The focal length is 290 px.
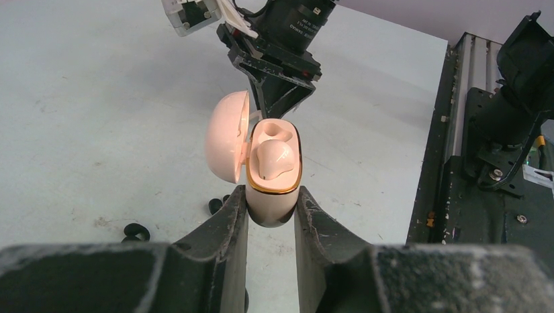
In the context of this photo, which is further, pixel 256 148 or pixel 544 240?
pixel 544 240

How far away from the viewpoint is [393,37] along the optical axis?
1.815 feet

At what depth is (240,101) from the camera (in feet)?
0.394

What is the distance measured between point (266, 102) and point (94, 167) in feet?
0.638

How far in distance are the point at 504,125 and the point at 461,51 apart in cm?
28.0

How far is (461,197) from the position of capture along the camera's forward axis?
327 millimetres

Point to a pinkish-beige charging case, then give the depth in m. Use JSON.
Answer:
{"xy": [273, 196], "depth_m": 0.109}

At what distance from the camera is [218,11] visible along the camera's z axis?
0.236 metres

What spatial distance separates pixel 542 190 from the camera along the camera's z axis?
34.1cm

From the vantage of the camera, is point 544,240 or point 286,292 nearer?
point 286,292

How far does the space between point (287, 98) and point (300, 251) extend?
9.35 inches

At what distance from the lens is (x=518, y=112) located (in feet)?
1.090

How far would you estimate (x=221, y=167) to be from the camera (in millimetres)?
106

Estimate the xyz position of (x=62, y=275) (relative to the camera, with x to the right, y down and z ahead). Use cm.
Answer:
(-2.4, 1.3, 3.2)

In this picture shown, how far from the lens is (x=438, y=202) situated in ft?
1.099

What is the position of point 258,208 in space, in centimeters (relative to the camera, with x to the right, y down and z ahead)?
(-0.7, 2.1, 11.6)

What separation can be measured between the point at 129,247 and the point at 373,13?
72.7 cm
